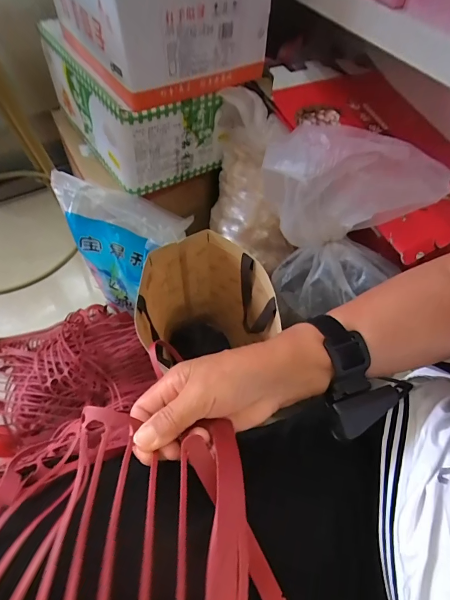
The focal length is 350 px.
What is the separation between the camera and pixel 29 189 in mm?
1074

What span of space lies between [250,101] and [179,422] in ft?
2.09

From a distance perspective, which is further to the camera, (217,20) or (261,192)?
(261,192)

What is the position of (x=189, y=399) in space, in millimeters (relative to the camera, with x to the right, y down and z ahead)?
(-28, 78, 271)

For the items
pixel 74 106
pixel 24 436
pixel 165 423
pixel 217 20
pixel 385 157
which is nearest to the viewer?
pixel 165 423

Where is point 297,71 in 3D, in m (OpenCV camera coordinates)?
(0.158, -0.498, 0.757)

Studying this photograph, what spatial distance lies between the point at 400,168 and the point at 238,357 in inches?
14.04

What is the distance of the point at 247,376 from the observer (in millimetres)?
278

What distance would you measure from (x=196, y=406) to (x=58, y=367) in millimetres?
572

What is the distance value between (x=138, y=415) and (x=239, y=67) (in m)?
0.68

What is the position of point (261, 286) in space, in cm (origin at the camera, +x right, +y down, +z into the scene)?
(6.3, -2.4, 60.0)

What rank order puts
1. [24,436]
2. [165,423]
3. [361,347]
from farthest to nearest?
[24,436] → [361,347] → [165,423]

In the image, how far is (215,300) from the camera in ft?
2.58

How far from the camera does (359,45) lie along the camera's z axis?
753mm

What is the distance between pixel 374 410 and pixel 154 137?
63.0 centimetres

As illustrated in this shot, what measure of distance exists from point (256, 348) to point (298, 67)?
0.75m

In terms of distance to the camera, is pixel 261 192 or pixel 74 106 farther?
pixel 74 106

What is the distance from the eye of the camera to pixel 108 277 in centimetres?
75.3

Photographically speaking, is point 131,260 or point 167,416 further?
point 131,260

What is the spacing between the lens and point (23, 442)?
0.69 metres

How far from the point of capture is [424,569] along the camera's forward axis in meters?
0.24

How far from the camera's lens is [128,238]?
76.4 cm

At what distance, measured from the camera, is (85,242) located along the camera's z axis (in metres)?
0.72
